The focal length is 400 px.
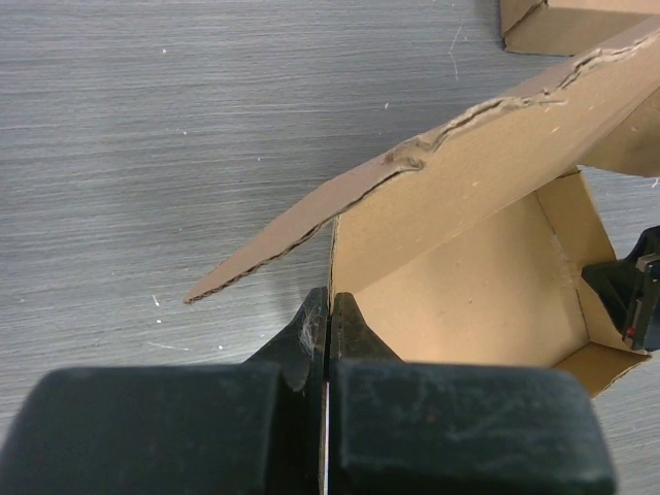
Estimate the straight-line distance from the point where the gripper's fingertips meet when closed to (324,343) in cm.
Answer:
5.4

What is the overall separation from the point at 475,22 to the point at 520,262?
0.802ft

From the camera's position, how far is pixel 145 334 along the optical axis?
1.097 ft

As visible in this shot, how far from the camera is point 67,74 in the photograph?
0.33 m

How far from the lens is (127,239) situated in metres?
0.33

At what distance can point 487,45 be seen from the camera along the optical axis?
1.323ft

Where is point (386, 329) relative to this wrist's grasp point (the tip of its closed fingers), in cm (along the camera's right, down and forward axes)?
(5.2, 5.5, 21.5)

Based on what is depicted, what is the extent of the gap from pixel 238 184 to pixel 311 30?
158 mm

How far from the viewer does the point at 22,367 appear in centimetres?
31.6

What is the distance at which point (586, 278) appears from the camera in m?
0.38

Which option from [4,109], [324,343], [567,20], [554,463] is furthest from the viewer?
[567,20]

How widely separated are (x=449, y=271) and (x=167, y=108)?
29.0 cm

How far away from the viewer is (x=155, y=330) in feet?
1.10

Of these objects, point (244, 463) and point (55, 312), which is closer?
point (244, 463)

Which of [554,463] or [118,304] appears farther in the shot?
[118,304]

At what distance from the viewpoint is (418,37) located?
0.39 metres

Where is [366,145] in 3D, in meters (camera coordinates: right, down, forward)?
(0.034, -0.097, 0.376)

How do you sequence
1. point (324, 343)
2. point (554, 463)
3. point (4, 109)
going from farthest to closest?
point (4, 109) → point (324, 343) → point (554, 463)

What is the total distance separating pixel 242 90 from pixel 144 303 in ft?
0.66

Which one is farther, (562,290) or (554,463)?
(562,290)

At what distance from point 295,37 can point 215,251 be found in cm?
20.6

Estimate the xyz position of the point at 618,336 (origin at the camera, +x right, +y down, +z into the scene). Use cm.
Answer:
(26.4, 8.0, 36.6)

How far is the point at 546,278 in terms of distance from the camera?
400 mm

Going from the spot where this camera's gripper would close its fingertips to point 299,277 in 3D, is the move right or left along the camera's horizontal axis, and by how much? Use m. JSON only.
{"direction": "left", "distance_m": 0.025}

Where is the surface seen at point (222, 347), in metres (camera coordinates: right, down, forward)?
(-0.093, 0.084, 0.346)

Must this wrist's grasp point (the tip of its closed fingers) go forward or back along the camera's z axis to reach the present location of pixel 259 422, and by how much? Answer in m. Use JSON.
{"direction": "back", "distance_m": 0.114}

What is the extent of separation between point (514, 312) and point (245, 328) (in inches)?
10.07
